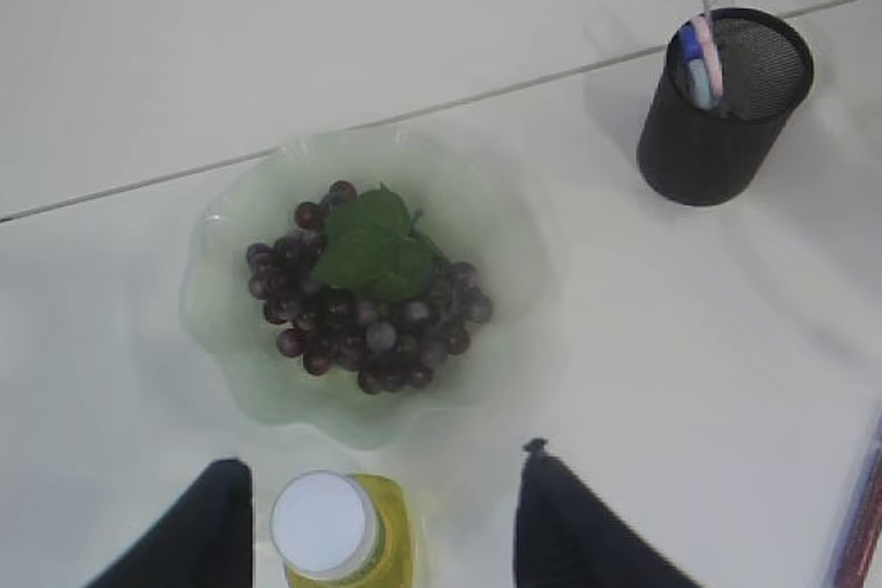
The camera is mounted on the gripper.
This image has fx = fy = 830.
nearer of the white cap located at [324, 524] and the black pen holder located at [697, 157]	The white cap
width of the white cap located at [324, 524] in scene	4.1 centimetres
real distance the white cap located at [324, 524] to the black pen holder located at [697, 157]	35.2 centimetres
